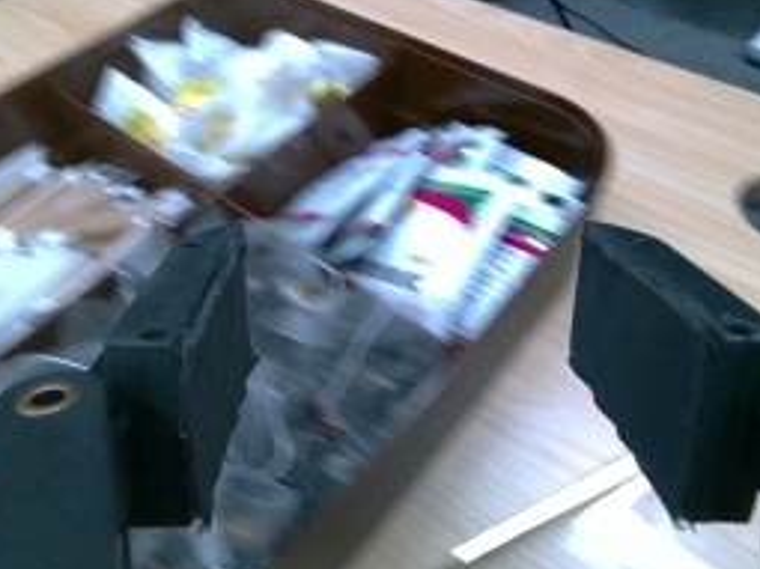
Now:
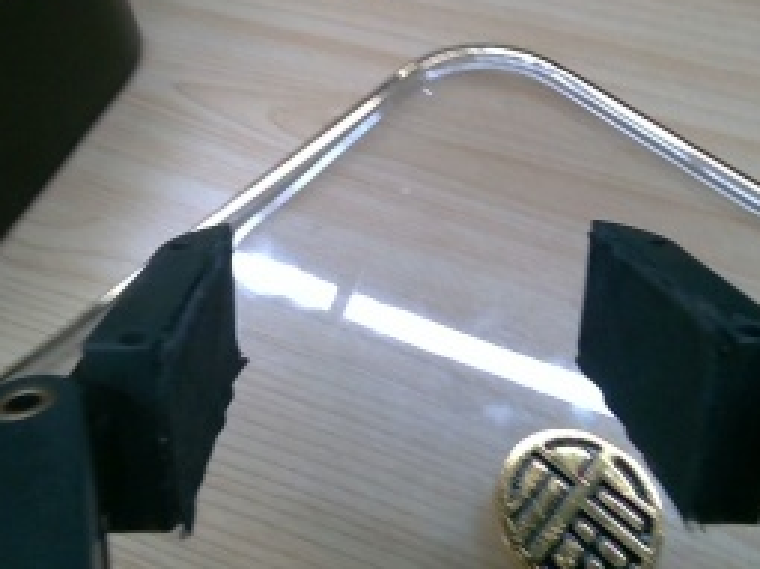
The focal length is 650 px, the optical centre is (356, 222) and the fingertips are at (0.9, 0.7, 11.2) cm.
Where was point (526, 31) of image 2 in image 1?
out of view
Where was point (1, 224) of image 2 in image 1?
[475, 388]
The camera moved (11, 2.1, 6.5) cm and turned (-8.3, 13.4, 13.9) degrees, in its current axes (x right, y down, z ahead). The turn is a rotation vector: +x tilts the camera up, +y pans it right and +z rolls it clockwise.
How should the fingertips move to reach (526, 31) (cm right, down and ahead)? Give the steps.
In image 1: out of view, so can't triangulate
Depth by eye ≈ 25.2 cm
Right of the camera = (x − centre x) × depth ÷ focal length = (526 − 356) × 25.2 ÷ 650 = 6.6 cm
Down from the camera = (y − centre y) × depth ÷ focal length = (31 − 222) × 25.2 ÷ 650 = -7.4 cm
Offset = (right, down, depth) − fingertips = (6.6, -7.4, 25.2) − (0.9, 0.7, 11.2) = (5.7, -8.1, 14.0) cm
Would closing now pinch that exact spot? no
